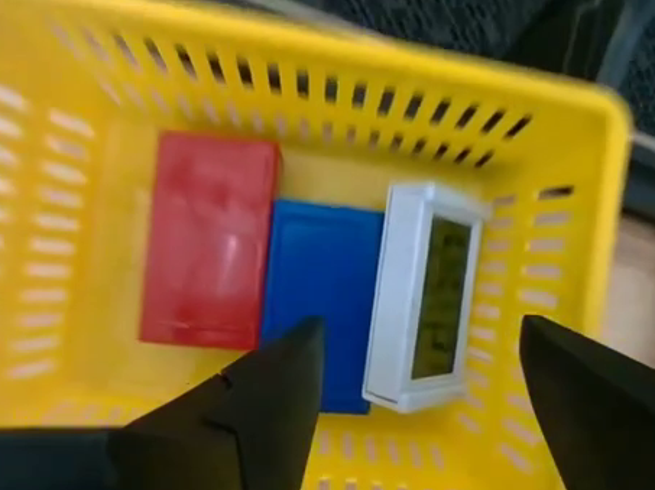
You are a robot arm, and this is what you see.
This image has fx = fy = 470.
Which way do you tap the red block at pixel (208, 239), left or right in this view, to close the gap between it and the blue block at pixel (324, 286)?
right
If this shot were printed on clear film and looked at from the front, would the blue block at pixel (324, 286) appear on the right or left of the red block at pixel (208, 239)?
right
